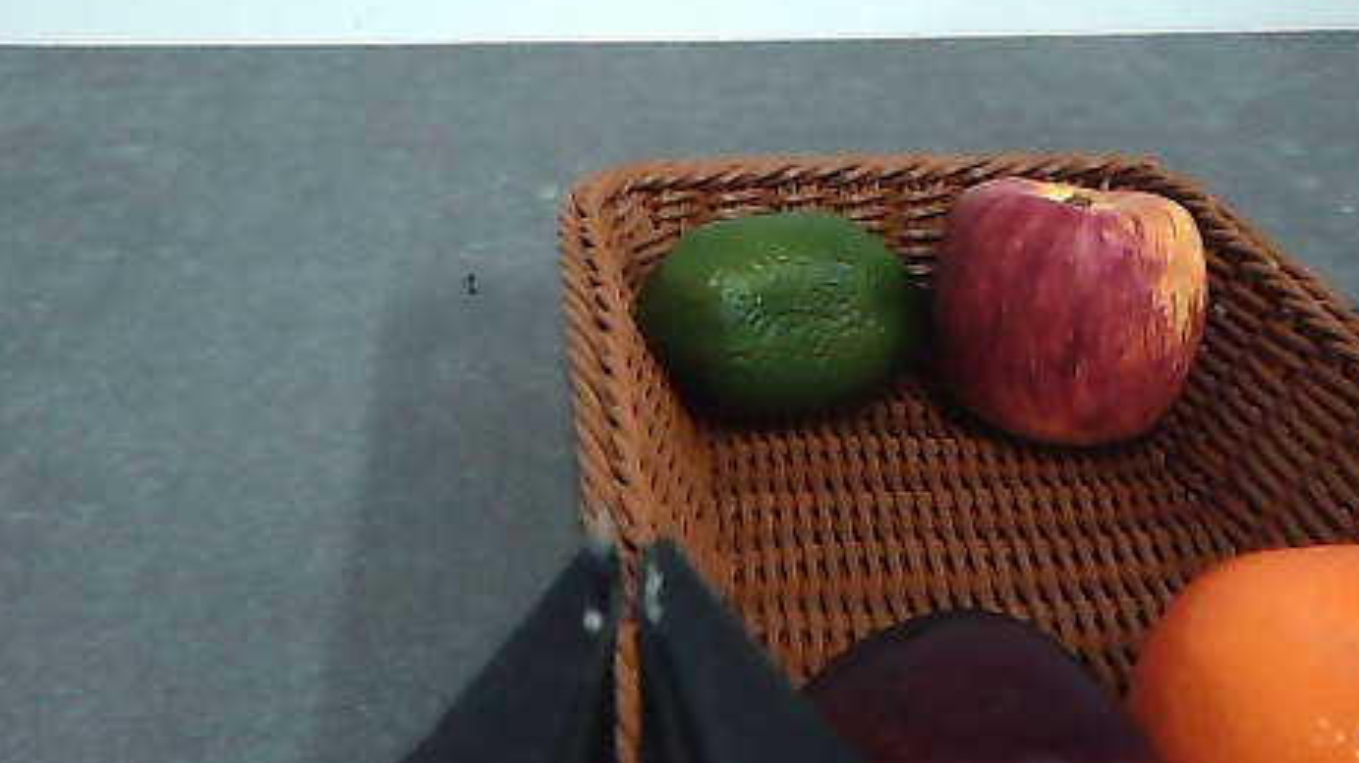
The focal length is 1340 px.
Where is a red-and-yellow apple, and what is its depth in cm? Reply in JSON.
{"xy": [1068, 287], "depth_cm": 34.0}
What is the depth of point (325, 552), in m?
0.346
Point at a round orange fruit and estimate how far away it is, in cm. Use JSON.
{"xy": [1339, 699], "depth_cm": 21.6}
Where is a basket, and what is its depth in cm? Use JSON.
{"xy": [879, 514], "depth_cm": 34.7}
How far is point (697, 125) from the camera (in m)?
0.631
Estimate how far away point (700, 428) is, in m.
0.371
